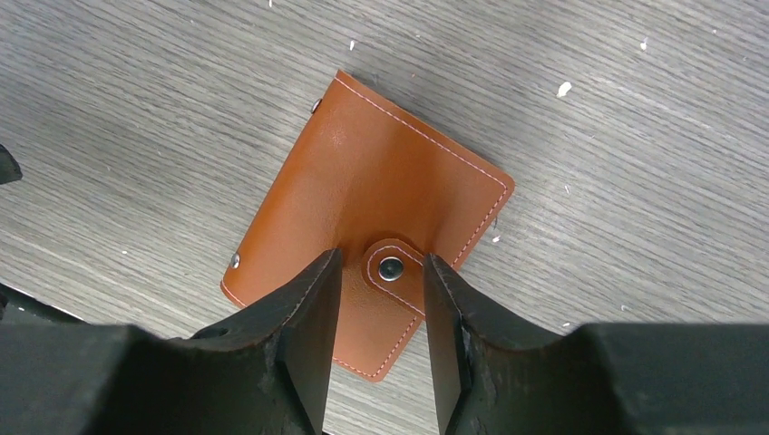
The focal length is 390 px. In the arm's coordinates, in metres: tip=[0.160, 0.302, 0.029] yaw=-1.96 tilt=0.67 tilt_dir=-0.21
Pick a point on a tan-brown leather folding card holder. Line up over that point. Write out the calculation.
Tan-brown leather folding card holder: at (383, 192)
Spot straight below the gripper: (378, 263)
Gap right in the picture ≈ 0.002 m
Gap up in the picture ≈ 0.028 m
Picture right, in the arm's axes = (cos(yaw), sin(yaw)) = (cos(-1.96), sin(-1.96)) = (-0.379, -0.925)
Picture up, in the arm's axes = (-sin(yaw), cos(yaw)) = (0.925, -0.379)
Move = gap right × picture right + gap up × picture up = 0.002 × (-0.379, -0.925) + 0.028 × (0.925, -0.379) = (0.025, -0.012) m
Target = tip + move = (0.160, 0.302) + (0.025, -0.012) = (0.185, 0.290) m
Distance to move = √(0.025² + (-0.012)²) = 0.028 m
Lined up before the move (within 0.02 m)? 0.028 ≥ 0.02, so no
